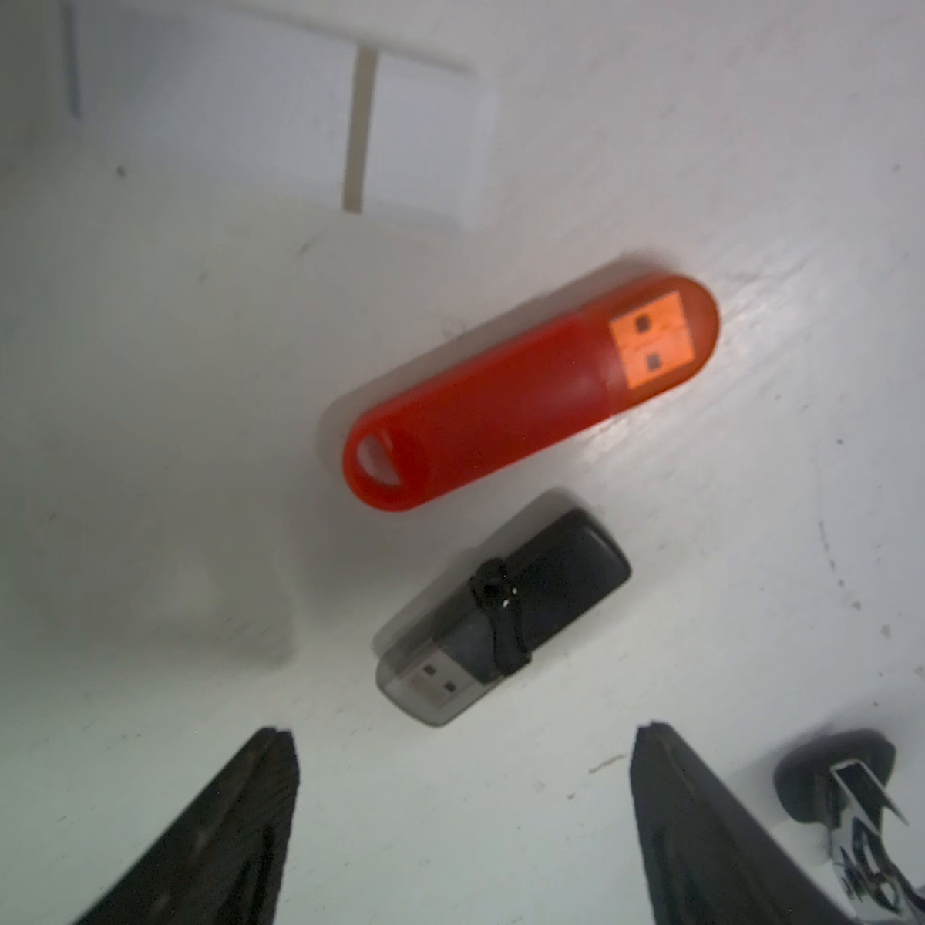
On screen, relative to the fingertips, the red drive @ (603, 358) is higher.
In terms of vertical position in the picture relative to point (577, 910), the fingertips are further up.
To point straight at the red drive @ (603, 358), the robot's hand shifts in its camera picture up.
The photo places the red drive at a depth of 3 in.
